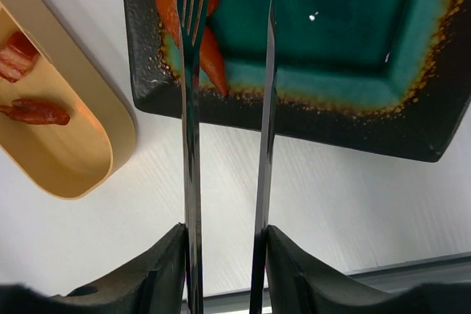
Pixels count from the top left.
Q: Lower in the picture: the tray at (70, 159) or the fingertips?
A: The fingertips
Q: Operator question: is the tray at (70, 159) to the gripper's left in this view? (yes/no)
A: Yes
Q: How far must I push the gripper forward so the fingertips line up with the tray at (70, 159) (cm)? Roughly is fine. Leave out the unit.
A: 13
